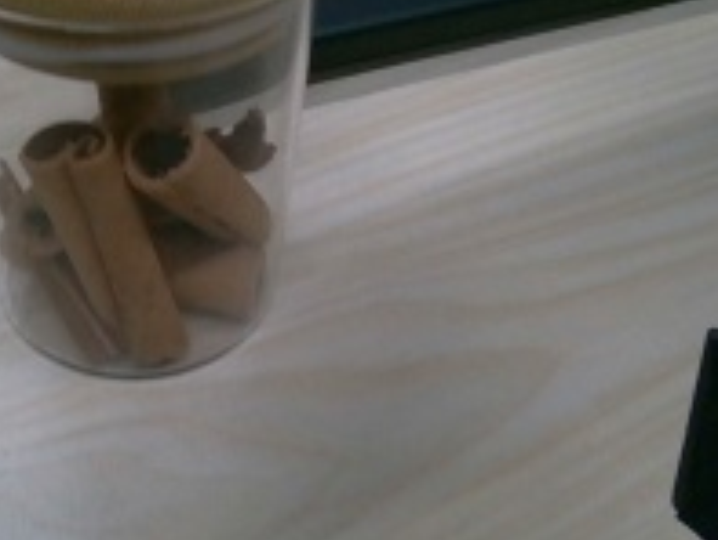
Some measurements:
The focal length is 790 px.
**Give the depth of the surface at (x=216, y=527) relative to the camera.**
Close to 5.7 inches.

**I'd like the distance from the camera to the surface at (x=184, y=366).**
Maybe 6.4 inches.

**The surface at (x=34, y=264) to the surface at (x=216, y=527), how far?**
approx 2.4 inches

**depth of the surface at (x=584, y=122)**
Close to 9.7 inches.

**Say the depth of the surface at (x=34, y=264).**
5.5 inches, roughly.

**Who's closer to the camera, the surface at (x=606, y=523) or the surface at (x=275, y=111)?**
The surface at (x=275, y=111).

**I'd like the distance from the camera to the surface at (x=133, y=443).**
The surface at (x=133, y=443) sits about 6.0 inches away.

**how far between the surface at (x=184, y=366) and the surface at (x=584, y=122)**
Best guess: 5.7 inches.

